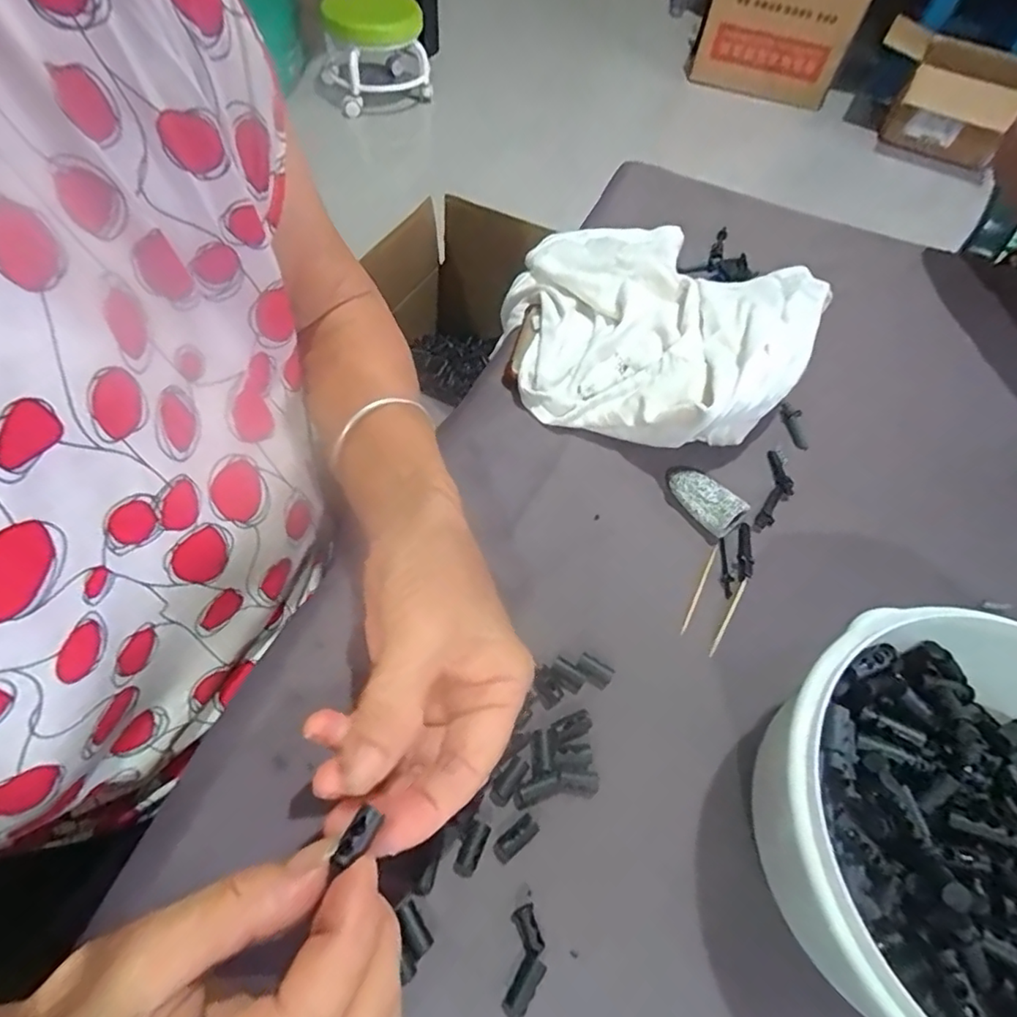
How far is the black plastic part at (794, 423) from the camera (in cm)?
39.2
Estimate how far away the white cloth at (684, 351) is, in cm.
41.0
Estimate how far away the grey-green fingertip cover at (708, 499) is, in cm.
34.7
